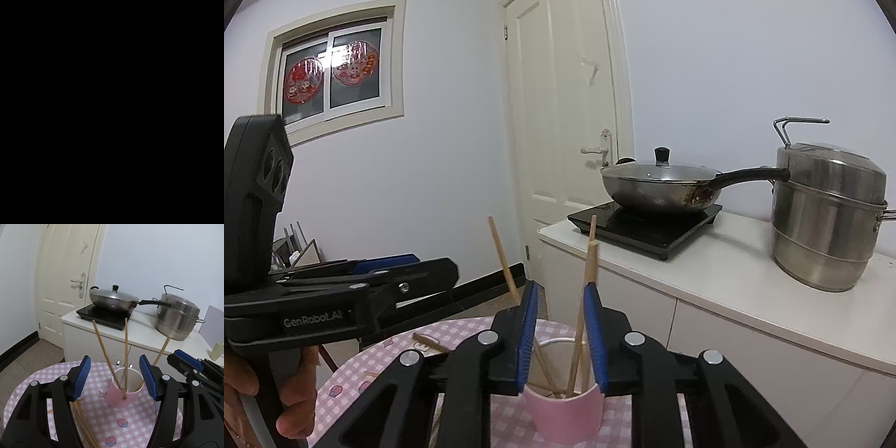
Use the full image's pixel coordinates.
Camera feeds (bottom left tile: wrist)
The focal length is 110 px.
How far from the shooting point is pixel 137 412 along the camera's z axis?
25.3 cm

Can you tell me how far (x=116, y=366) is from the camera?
1.362 feet

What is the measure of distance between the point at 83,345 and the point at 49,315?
990mm

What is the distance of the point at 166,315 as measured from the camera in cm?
53.8

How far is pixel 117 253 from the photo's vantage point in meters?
0.695

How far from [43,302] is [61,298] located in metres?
0.355

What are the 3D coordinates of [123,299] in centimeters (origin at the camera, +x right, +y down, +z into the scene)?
(6.0, -18.9, 52.5)

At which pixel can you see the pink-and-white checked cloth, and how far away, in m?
(41,376), 0.293 m

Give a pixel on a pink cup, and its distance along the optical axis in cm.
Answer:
(123, 393), 20.8 cm

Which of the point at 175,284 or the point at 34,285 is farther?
the point at 34,285

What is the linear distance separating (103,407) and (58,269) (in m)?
1.263

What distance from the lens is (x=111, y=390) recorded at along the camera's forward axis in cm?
23.6

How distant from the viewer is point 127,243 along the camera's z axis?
0.626 meters

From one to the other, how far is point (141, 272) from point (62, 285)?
815 mm

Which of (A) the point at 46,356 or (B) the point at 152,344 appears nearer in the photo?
(B) the point at 152,344

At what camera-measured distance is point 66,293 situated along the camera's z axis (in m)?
1.001

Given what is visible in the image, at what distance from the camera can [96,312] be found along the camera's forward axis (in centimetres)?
58.3

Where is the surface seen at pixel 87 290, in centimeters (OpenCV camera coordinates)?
(-23.4, -42.2, 91.7)

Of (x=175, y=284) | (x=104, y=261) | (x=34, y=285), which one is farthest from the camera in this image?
(x=34, y=285)
